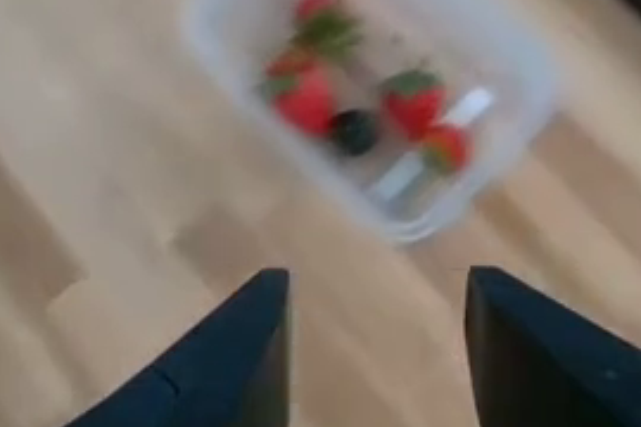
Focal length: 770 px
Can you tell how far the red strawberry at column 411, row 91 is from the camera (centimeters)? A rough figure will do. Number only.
41

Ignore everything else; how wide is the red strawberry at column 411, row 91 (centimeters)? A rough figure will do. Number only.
3

